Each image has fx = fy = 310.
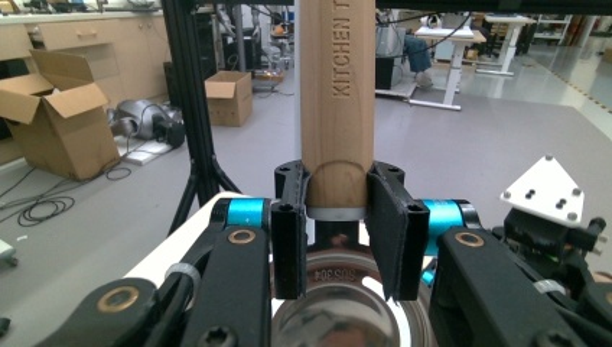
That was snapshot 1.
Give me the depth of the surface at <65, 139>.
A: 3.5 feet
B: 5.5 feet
B
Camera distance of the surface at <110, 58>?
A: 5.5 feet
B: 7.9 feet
B
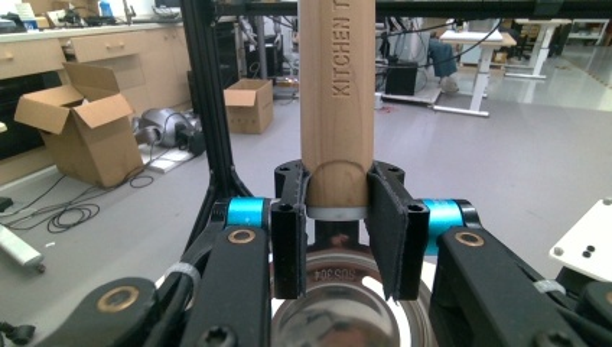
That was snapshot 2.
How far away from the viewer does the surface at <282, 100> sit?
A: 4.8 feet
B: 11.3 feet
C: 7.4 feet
B
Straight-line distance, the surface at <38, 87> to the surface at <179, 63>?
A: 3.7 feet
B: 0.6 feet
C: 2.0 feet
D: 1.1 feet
A
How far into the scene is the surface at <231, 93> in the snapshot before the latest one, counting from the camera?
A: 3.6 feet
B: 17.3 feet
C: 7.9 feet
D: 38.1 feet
C
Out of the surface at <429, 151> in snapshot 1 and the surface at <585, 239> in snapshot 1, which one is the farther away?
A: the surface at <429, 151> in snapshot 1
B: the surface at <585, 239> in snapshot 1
A
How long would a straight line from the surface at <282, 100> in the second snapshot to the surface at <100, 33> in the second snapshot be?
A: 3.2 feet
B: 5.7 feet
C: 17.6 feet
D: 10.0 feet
B
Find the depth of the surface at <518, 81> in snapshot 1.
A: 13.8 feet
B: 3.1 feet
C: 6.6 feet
A
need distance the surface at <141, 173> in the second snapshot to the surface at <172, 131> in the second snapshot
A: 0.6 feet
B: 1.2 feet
B
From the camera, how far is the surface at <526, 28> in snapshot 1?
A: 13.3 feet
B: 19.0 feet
B
